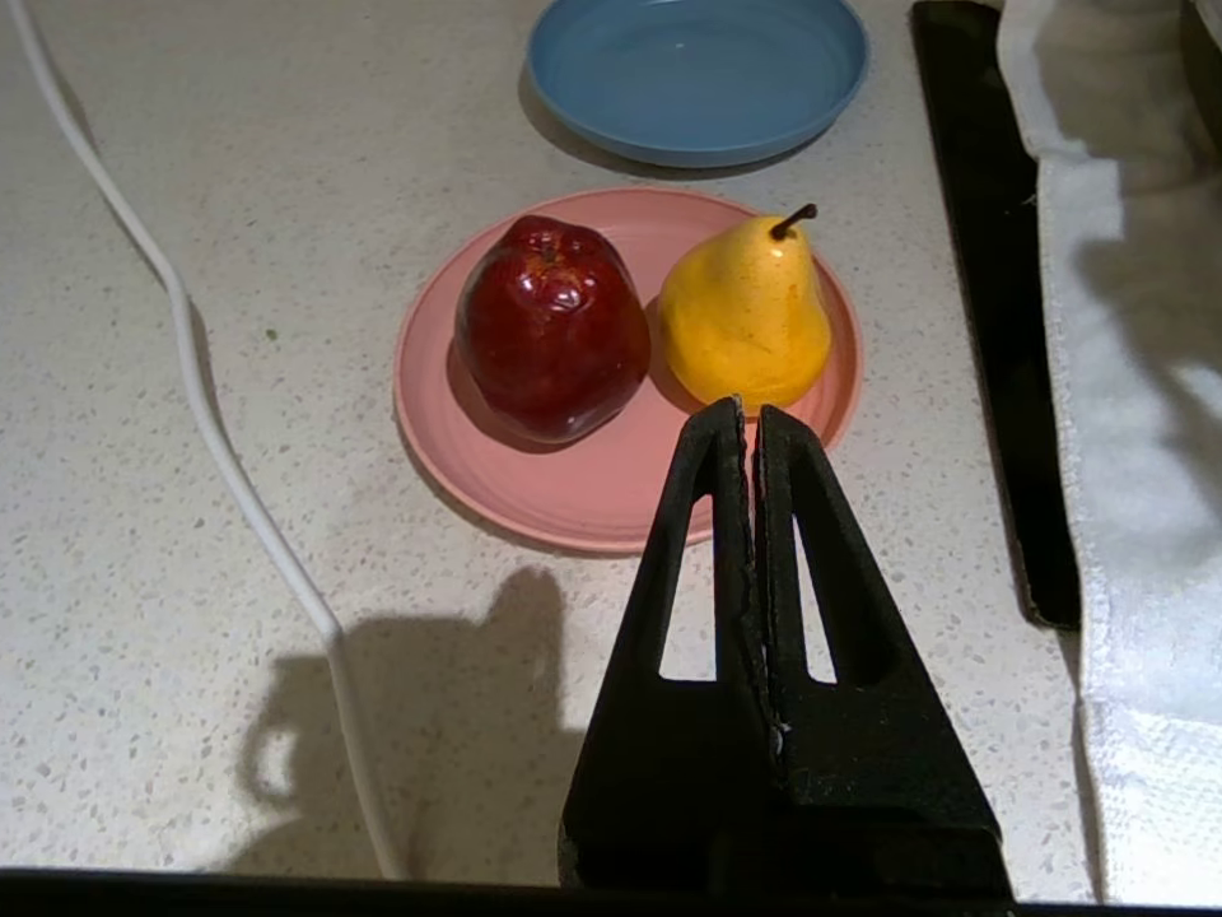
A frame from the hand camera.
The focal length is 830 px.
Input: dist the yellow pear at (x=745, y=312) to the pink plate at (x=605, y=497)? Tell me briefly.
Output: That's roughly 8.6 cm.
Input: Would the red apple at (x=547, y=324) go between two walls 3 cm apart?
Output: no
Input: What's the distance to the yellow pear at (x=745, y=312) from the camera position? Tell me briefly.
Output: 30.3 cm or so.
